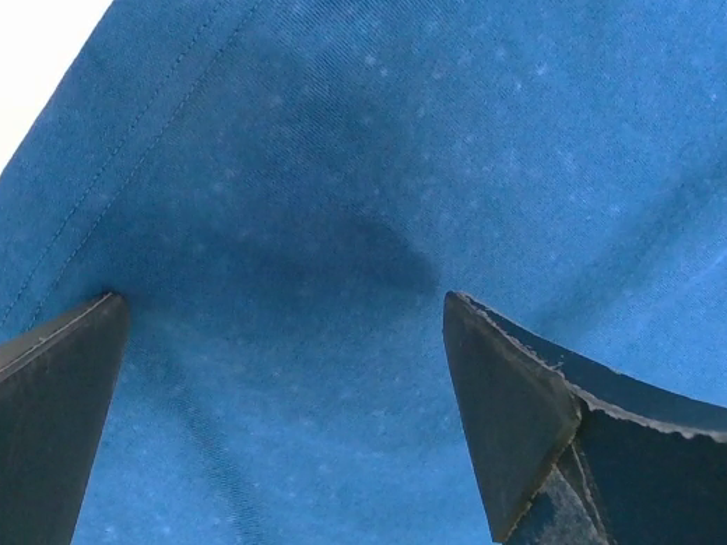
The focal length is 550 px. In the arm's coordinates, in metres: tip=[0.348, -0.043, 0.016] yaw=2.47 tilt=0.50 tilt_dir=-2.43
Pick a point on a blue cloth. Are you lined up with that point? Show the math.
Blue cloth: pixel (369, 94)
Going straight down, the gripper lands at: (281, 299)
Error right in the image ≈ 0.022 m
Error up in the image ≈ 0.056 m
Image right, in the arm's axes = (cos(yaw), sin(yaw)) = (cos(2.47), sin(2.47)) = (-0.783, 0.622)
Image up, in the arm's axes = (-sin(yaw), cos(yaw)) = (-0.622, -0.783)
Move = error right × image right + error up × image up = 0.022 × (-0.783, 0.622) + 0.056 × (-0.622, -0.783) = (-0.052, -0.030) m
New position = tip + move = (0.348, -0.043) + (-0.052, -0.030) = (0.296, -0.073) m
Distance to move = √((-0.052)² + (-0.030)²) = 0.060 m
Lined up (within 0.02 m)? 0.060 ≥ 0.02, so no
